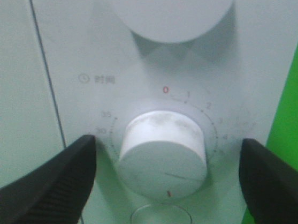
<question>Are you pointing at the round button at x=161, y=216 closely enough that the miss is under 2 centimeters?
A. No
B. Yes</question>
<answer>A</answer>
<question>How far is the round button at x=161, y=216 in front of your fingers, counting only the direction they point?</question>
<answer>1.4 centimeters</answer>
